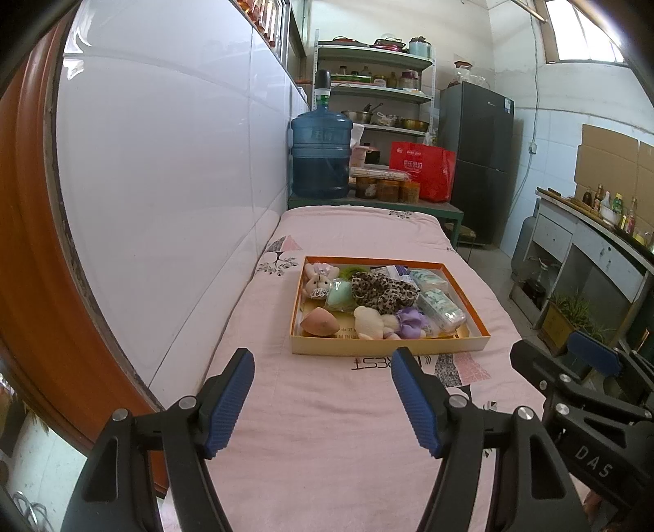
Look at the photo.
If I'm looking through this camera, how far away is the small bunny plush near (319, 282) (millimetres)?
417 mm
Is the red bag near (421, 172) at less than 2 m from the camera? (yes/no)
yes
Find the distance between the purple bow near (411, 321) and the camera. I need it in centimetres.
33.5 cm
